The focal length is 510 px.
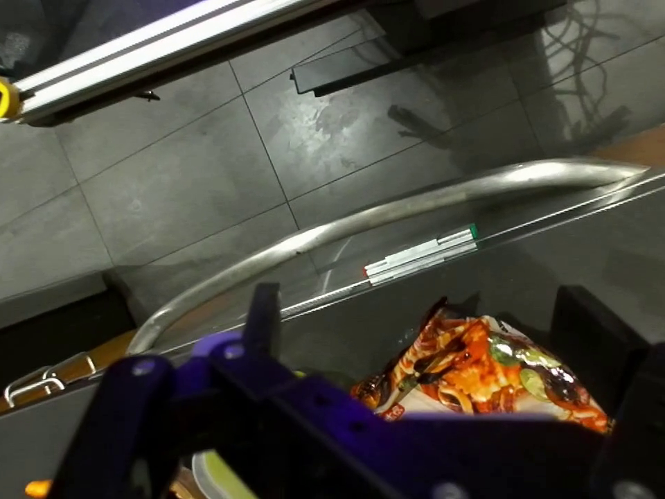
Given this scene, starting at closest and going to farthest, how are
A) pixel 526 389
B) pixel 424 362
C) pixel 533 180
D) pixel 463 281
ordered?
1. pixel 526 389
2. pixel 424 362
3. pixel 463 281
4. pixel 533 180

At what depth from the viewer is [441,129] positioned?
3.929 ft

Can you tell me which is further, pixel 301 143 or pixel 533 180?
pixel 301 143

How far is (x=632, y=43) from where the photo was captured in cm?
106.6

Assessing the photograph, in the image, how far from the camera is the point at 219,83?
133.8cm

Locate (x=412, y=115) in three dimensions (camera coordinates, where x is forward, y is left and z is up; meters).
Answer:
(1.212, -0.190, 0.319)

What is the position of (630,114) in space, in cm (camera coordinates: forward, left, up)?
(108.7, -63.1, 28.6)

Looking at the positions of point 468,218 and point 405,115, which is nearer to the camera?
point 468,218

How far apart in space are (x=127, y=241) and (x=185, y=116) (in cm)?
40.8

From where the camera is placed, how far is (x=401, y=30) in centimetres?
91.0

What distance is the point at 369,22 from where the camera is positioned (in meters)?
1.206

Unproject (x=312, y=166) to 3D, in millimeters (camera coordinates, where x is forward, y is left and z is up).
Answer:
(1297, 51, 212)

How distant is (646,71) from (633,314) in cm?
94.0

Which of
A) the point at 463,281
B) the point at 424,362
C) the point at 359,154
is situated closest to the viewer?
the point at 424,362

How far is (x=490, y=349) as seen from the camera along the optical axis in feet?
1.105

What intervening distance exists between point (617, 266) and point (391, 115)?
36.99 inches

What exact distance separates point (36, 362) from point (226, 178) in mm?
644

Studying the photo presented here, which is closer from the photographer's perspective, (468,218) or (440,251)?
(440,251)

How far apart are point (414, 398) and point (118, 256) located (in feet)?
4.382

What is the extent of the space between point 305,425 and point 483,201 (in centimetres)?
39.9

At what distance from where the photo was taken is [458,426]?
95 millimetres

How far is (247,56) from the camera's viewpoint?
1.305m

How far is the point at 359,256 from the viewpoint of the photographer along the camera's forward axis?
0.499 meters
